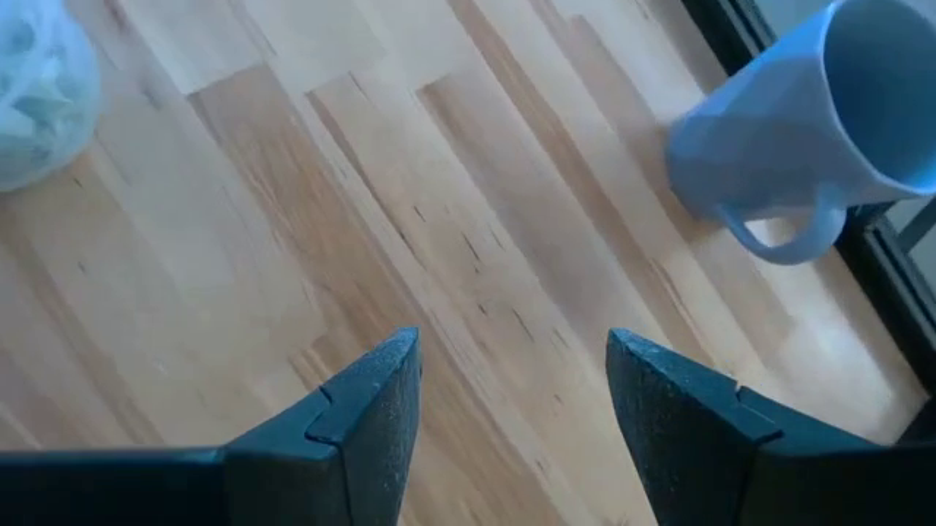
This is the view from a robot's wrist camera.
left or right for the cup located at 808,138
Answer:
Right
How far in front of the end effector tip, along its axis, is the cup located at 808,138?
Answer:
Approximately 9.6cm
Up-down offset from the TCP line to the cup located at 808,138, per the wrist camera?
Answer:
Up by 3.7cm
